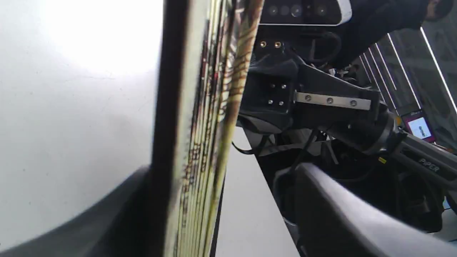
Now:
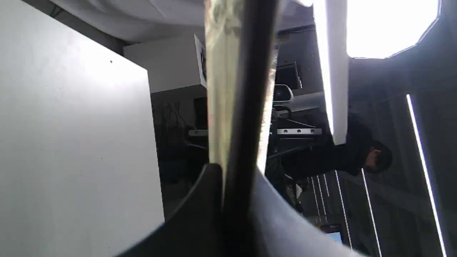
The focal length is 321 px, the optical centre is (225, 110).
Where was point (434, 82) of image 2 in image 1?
out of view
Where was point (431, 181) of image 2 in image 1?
out of view
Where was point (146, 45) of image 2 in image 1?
out of view
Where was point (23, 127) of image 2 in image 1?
[59, 57]
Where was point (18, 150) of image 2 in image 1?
[63, 85]
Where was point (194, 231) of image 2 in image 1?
on the gripper
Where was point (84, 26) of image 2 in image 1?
out of view
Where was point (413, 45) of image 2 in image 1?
out of view
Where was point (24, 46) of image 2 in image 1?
out of view
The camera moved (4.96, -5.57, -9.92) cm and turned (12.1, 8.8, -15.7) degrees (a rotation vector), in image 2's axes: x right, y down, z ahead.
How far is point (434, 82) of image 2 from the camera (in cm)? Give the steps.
Match in image 1: out of view, so can't triangulate
Estimated depth: about 345.0 cm
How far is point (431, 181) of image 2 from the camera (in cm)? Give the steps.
Match in image 1: out of view, so can't triangulate
Estimated depth: about 367.5 cm
